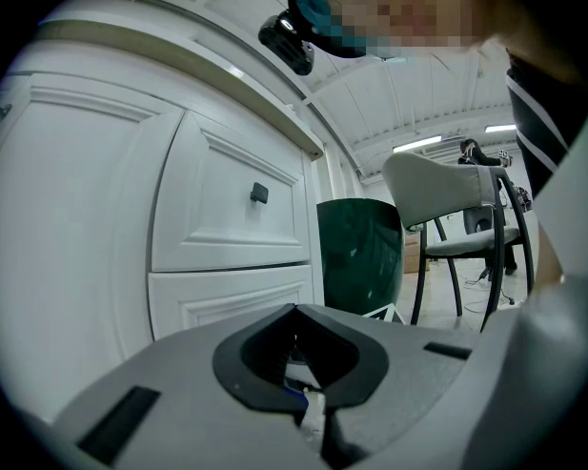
Q: please estimate depth for pixel (343, 218)
Roughly is fine.
A: 63 cm
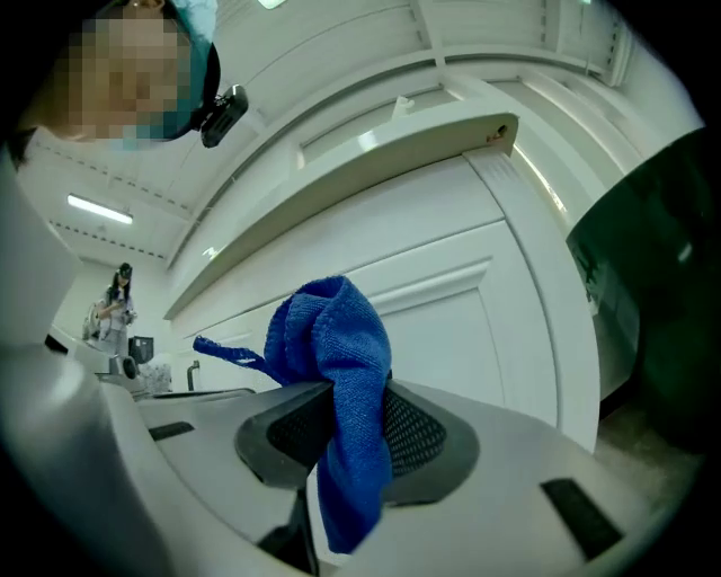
Q: please estimate depth for pixel (434, 374)
Roughly is fine.
A: 13 cm
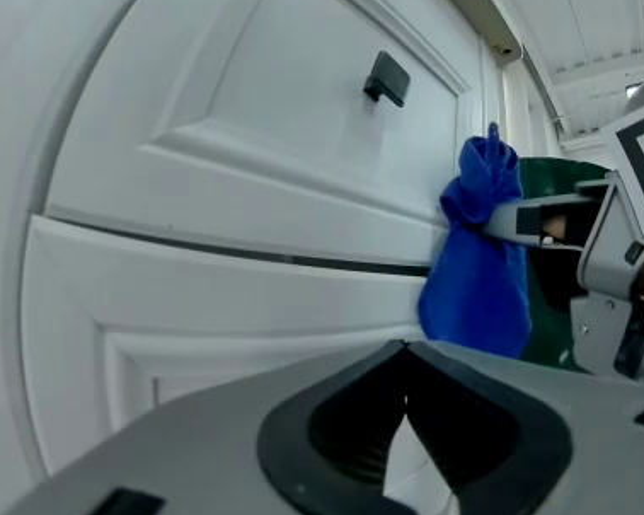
Q: please estimate depth for pixel (544, 69)
Roughly is fine.
A: 168 cm
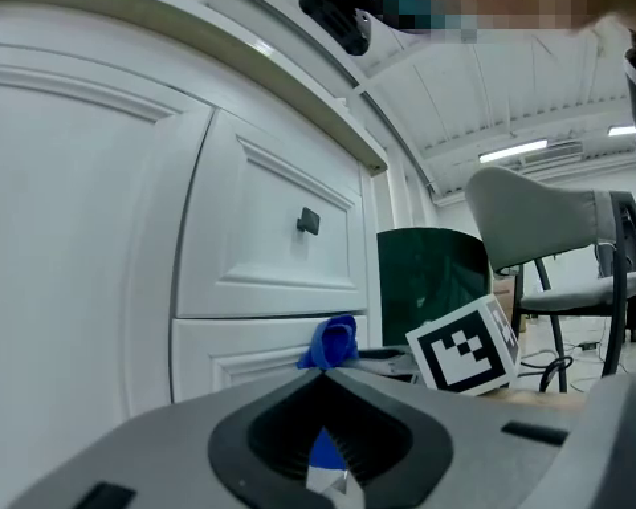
Q: please estimate depth for pixel (178, 163)
Roughly is fine.
A: 16 cm
